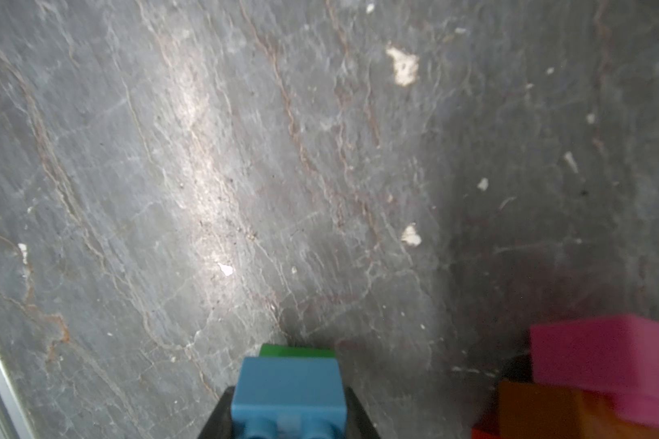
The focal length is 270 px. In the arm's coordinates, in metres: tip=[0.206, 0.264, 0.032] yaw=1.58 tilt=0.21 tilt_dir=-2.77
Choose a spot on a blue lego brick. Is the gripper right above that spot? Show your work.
Blue lego brick: at (289, 410)
Where the gripper would land: (294, 399)
Gap right in the picture ≈ 0.000 m
Gap up in the picture ≈ 0.014 m (measured parallel to the ground, though from here the point appears below the landing spot)
Picture right, in the arm's axes = (cos(yaw), sin(yaw)) = (cos(1.58), sin(1.58)) = (-0.009, 1.000)
Picture up, in the arm's axes = (-sin(yaw), cos(yaw)) = (-1.000, -0.009)
Move = gap right · picture right + gap up · picture up = 0.000 · (-0.009, 1.000) + 0.014 · (-1.000, -0.009) = (-0.014, 0.000) m
Goal = tip + move = (0.206, 0.264) + (-0.014, 0.000) = (0.192, 0.264) m
Distance to move = √((-0.014)² + 0.000²) = 0.014 m
Lined up (within 0.02 m)? 0.014 < 0.02, so yes
